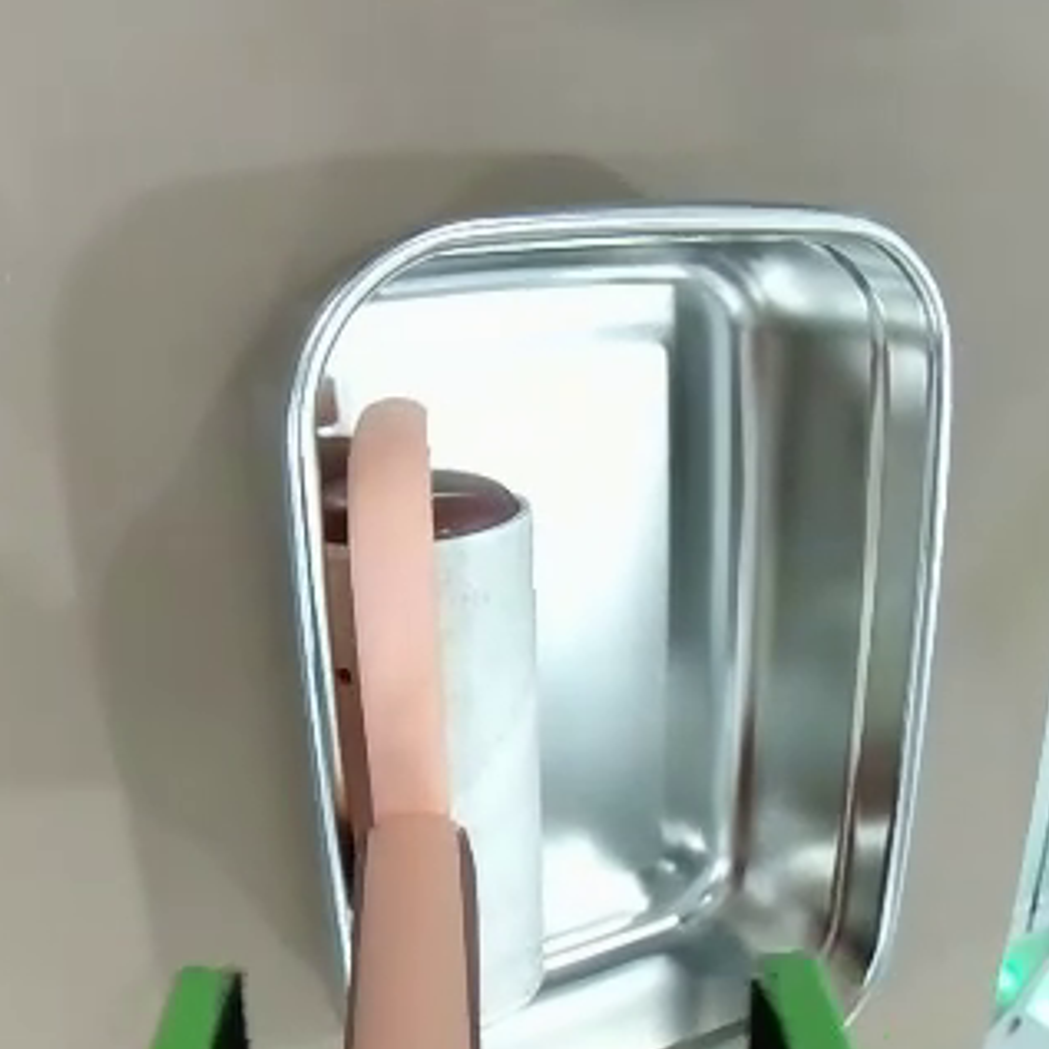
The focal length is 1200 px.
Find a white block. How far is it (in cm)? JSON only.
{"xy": [488, 673], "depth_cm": 20.1}
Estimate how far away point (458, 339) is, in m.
0.225
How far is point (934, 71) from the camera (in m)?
0.250
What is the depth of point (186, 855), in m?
0.240
